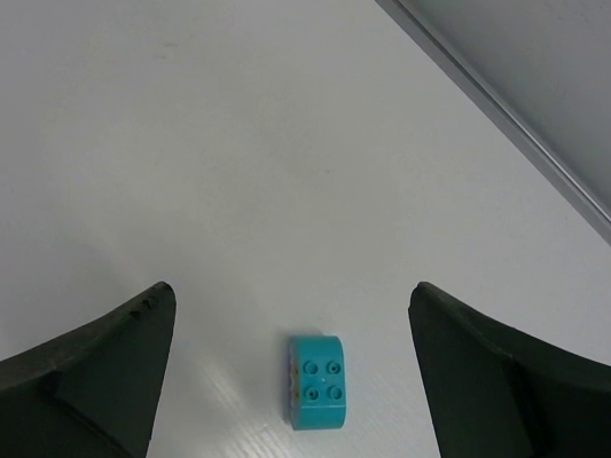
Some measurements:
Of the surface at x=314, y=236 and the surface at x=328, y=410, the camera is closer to the surface at x=328, y=410.
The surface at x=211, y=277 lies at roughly 34 centimetres from the camera.
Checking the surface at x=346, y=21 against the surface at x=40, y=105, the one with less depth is the surface at x=40, y=105.
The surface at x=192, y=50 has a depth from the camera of 40 centimetres.
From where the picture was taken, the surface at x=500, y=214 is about 42 centimetres away.
